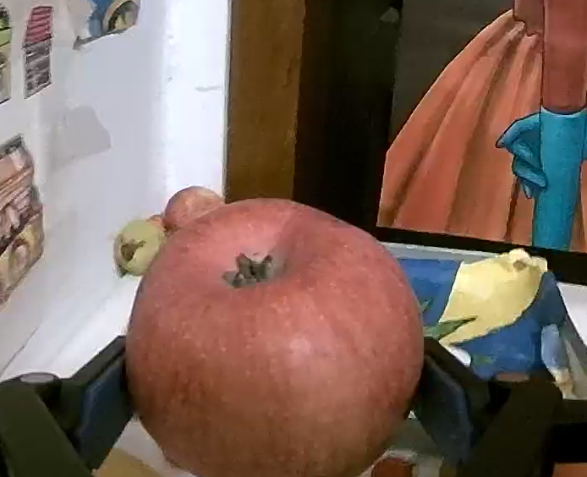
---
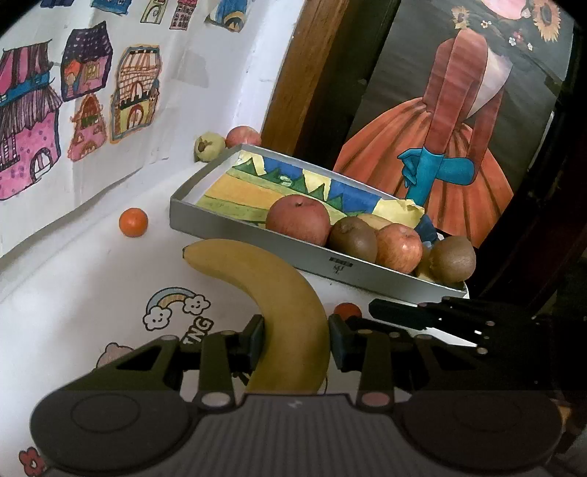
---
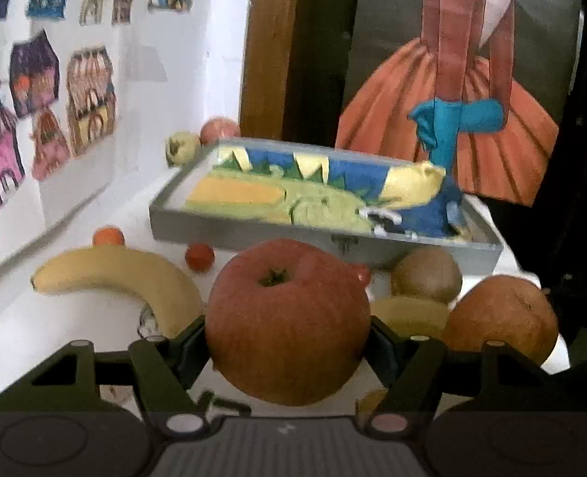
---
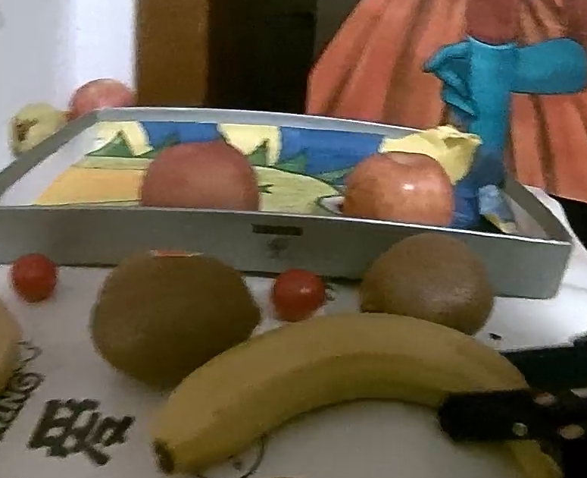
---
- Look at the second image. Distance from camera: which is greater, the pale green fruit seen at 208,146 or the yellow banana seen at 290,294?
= pale green fruit
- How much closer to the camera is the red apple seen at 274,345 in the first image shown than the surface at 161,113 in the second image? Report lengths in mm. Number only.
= 168
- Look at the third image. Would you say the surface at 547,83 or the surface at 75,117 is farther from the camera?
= surface at 547,83
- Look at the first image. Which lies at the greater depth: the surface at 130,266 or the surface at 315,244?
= surface at 130,266
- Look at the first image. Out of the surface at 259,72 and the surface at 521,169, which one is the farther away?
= surface at 521,169
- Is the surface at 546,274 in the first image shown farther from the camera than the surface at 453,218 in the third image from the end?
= no
